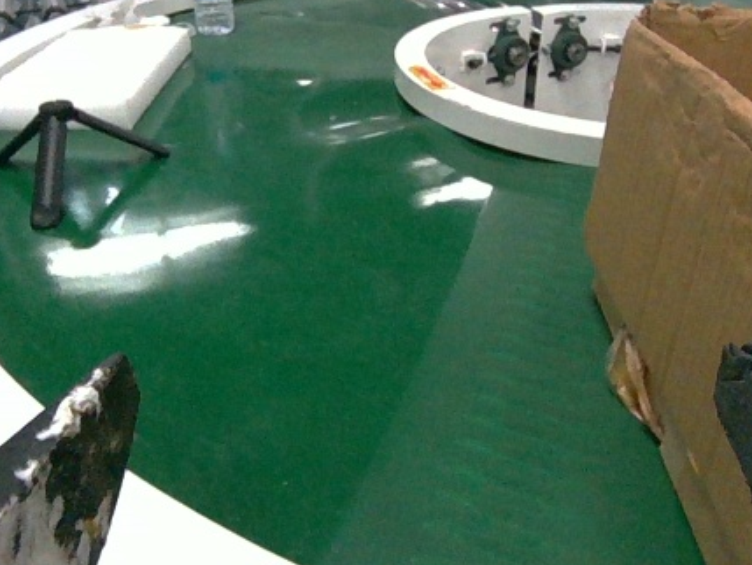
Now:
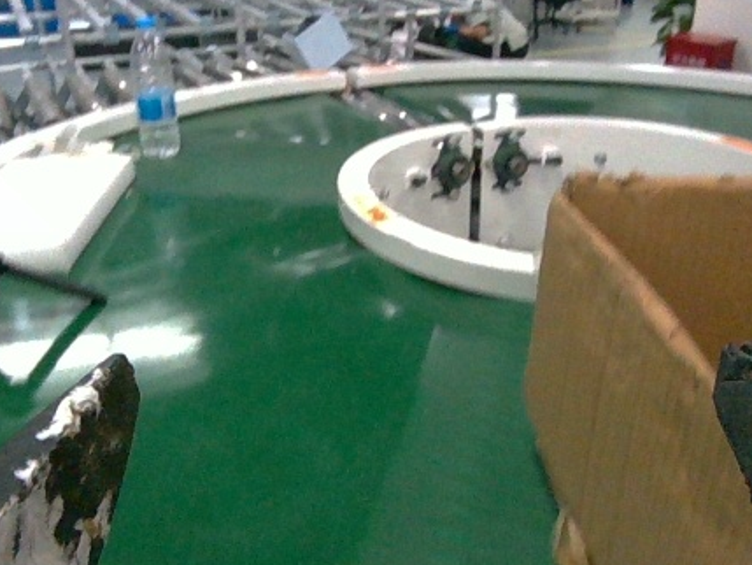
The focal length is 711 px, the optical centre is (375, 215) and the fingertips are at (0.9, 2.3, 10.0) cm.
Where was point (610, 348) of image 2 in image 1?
[685, 155]
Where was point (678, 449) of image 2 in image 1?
out of view
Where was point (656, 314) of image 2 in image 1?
[740, 108]
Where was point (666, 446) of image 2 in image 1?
[743, 231]
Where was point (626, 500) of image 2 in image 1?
[692, 299]
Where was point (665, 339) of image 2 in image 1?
[749, 125]
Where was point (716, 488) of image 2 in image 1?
out of view
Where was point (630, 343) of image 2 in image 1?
[708, 143]
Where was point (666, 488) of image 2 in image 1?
[739, 270]
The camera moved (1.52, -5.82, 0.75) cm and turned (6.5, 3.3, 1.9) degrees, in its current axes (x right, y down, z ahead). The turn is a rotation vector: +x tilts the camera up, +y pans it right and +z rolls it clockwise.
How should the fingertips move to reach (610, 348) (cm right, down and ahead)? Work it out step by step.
In image 1: (685, 155)
Lens distortion: small
Corrected for the turn = (685, 155) rotated by (-6.5, -3.3, -1.9) degrees = (636, 227)
Shift in y = 227 - 348 = -121 px
Pixels from centre = 227 - 215 = 12 px
Depth = (focal length * move down - pixels from centre * move ahead) / shift = (711 * (-5.82) - 12 * 0.75) / (-121) = (-4138.02 - 9) / (-121) = -4147.02 / (-121) = 34.3 cm
Right of the camera = (x - centre x) * depth / focal length = (610 - 375) * 34.3 / 711 = 11.3 cm
Down from the camera = (y - centre y) * depth / focal length = (348 - 215) * 34.3 / 711 = 6.4 cm
From the fingertips = (right, down, depth) - fingertips = (11.3, 6.4, 34.3) - (0.9, 2.3, 10.0) = (10.4, 4.1, 24.3) cm
Is that point where the fingertips would close? no
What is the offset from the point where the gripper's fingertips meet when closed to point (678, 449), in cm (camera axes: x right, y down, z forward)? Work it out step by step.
In image 1: out of view, so can't triangulate
Estimated depth ~ 27.3 cm
Right of the camera = (x - centre x) * depth / focal length = (678 - 375) * 27.3 / 711 = 11.6 cm
Down from the camera = (y - centre y) * depth / focal length = (449 - 215) * 27.3 / 711 = 9.0 cm
From the fingertips = (right, down, depth) - fingertips = (11.6, 9.0, 27.3) - (0.9, 2.3, 10.0) = (10.7, 6.7, 17.3) cm
Is that point where the fingertips would close? no
